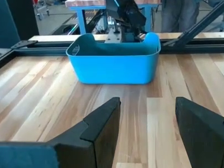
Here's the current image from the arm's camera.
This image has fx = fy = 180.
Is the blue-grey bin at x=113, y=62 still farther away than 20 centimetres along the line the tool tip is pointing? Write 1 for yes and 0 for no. 1
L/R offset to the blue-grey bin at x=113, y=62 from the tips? left 5.3 centimetres
